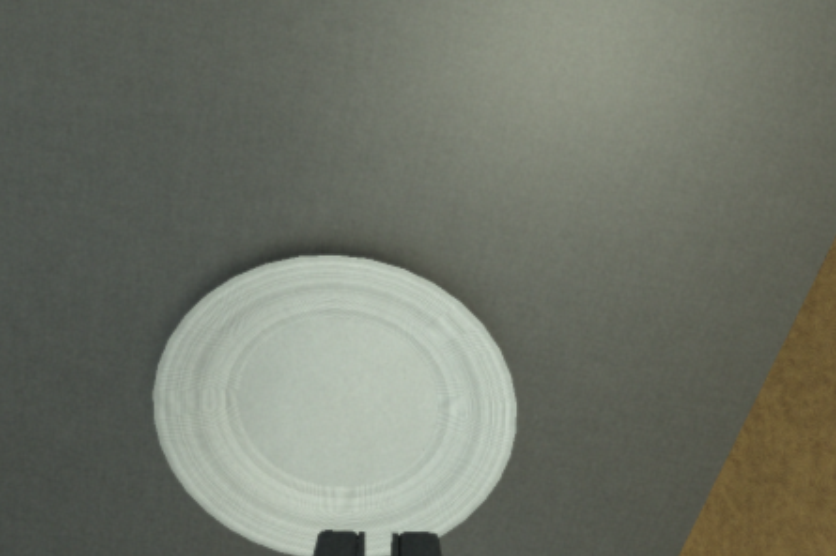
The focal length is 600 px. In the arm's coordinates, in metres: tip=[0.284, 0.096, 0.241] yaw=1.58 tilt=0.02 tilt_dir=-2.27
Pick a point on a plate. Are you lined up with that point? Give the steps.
Plate: at (333, 404)
Going straight down, the gripper lands at: (396, 198)
Gap right in the image ≈ -0.038 m
Gap up in the image ≈ -0.147 m
Image right, in the arm's axes = (cos(yaw), sin(yaw)) = (cos(1.58), sin(1.58)) = (-0.009, 1.000)
Image up, in the arm's axes = (-sin(yaw), cos(yaw)) = (-1.000, -0.009)
Move = gap right × image right + gap up × image up = -0.038 × (-0.009, 1.000) + (-0.147) × (-1.000, -0.009) = (0.147, -0.037) m
Target = tip + move = (0.284, 0.096) + (0.147, -0.037) = (0.431, 0.059) m
Length of the move = √(0.147² + (-0.037)²) = 0.152 m
Lined up (within 0.02 m)? 0.152 ≥ 0.02, so no
